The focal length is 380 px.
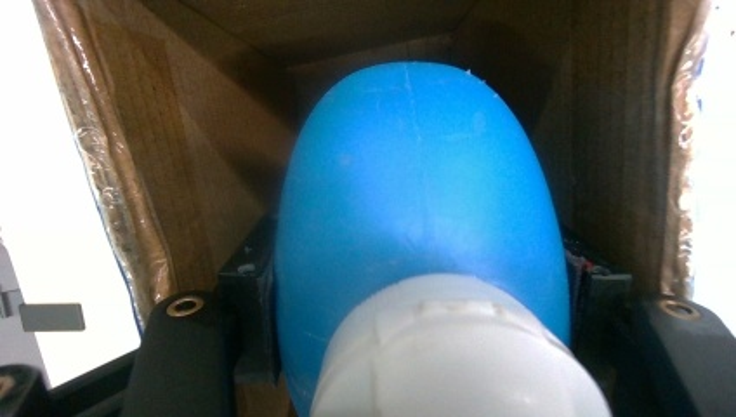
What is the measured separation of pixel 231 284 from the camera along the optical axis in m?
0.070

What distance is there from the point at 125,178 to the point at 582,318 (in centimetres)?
9.3

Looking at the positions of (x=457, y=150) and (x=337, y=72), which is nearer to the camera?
(x=457, y=150)

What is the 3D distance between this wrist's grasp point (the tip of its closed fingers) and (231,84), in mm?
78

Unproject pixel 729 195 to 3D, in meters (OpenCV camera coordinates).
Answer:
(0.219, -0.008, 0.226)

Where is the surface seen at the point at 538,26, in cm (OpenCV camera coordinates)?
(5.0, -5.4, 11.0)

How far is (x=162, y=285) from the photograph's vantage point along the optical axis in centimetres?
6.9

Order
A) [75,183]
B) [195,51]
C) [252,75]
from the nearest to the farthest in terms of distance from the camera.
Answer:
[195,51] < [252,75] < [75,183]

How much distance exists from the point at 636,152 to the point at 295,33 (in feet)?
0.432

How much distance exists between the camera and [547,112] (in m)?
0.111

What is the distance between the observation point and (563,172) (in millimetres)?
107

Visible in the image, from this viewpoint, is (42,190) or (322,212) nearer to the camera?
(322,212)

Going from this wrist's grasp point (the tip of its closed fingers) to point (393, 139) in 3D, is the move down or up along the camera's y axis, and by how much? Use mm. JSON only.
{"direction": "up", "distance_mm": 20}

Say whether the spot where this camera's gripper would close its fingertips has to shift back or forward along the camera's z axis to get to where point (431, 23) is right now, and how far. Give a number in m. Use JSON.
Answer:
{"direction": "forward", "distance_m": 0.068}

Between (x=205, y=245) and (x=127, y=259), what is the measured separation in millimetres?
15

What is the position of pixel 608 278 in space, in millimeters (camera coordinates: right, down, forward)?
(45, 13, 70)

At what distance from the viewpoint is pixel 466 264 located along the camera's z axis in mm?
64

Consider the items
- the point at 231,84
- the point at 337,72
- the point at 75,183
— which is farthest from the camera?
the point at 75,183

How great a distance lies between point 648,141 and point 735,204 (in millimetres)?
227

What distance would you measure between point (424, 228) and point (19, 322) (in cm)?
35.1

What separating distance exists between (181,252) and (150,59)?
4.7 centimetres

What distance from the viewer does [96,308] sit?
0.273 m

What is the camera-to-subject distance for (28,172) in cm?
25.5

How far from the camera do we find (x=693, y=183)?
6.9 centimetres

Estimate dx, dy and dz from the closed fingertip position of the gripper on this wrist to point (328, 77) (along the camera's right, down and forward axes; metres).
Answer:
(-0.032, -0.083, 0.103)

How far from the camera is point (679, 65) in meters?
0.064

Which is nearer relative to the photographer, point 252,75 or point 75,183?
point 252,75
